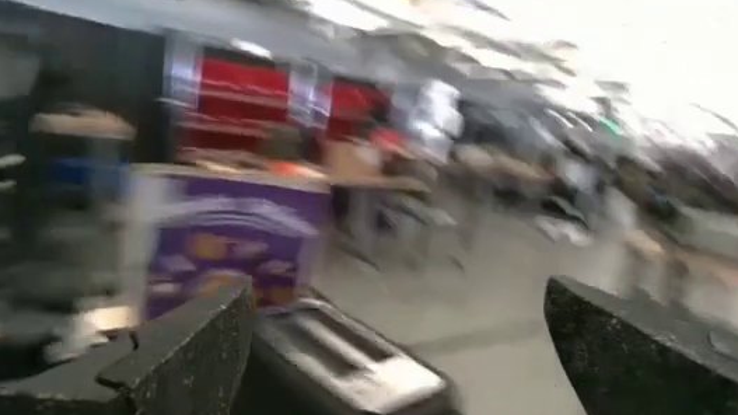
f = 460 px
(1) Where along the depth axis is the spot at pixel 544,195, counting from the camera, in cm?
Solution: Approximately 442.3cm.
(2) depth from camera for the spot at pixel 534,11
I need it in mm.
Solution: It's 4420mm away.
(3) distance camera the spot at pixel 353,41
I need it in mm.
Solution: 4711mm from the camera.
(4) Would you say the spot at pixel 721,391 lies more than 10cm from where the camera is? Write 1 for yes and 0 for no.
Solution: 0
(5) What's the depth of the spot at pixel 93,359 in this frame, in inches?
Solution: Estimated at 2.5in.
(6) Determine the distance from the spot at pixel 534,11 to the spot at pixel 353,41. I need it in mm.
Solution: Approximately 1786mm.
